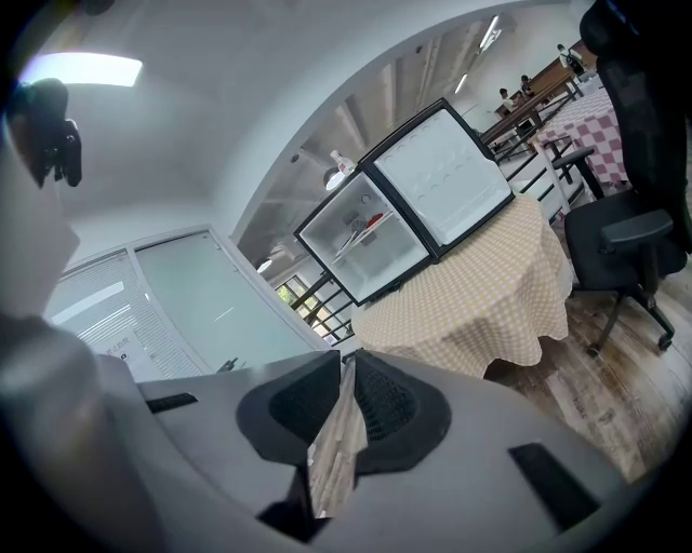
Prompt: How far off is the spot at pixel (273, 219) from whoever took this picture? Answer in centimeters. No need to be exact. Number only.
Response: 386

Prompt: Along the viewing direction, how far away is the spot at pixel (334, 210)? Answer in centimeters. No need to be exact. Number only.
Response: 75

Prompt: Tell me the distance between the camera and the fridge seen at (372, 254). Answer in centimeters. No need to be exact. Number only.
Response: 89

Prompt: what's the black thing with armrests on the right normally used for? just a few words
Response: sitting on

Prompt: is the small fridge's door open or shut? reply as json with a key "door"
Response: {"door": "open"}

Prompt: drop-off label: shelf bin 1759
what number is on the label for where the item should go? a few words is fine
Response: bin 1759

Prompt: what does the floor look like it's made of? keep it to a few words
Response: wood planks, or something wood-look

